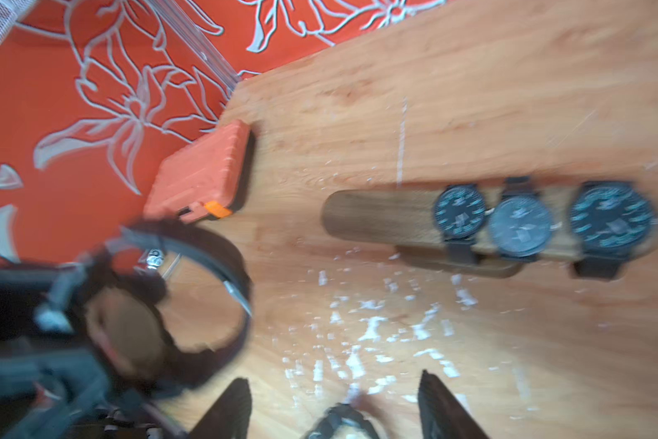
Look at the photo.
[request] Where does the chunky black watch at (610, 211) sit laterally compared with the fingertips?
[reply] 16.8 cm right
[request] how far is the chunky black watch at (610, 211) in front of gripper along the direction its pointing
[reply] 9.9 cm
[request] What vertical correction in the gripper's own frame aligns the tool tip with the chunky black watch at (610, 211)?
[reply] 2.1 cm up
